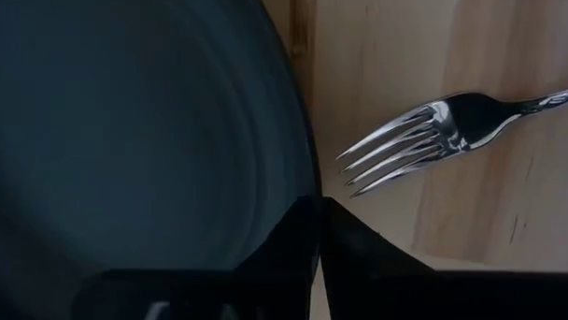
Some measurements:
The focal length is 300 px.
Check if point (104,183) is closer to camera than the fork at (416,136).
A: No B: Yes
A: No
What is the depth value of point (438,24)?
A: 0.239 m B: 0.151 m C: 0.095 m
C: 0.095 m
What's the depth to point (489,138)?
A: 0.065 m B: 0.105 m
B: 0.105 m
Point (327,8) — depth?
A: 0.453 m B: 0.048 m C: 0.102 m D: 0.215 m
C: 0.102 m
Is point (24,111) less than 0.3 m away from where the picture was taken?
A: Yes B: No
A: Yes
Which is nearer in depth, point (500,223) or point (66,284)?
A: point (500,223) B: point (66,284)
A: point (500,223)
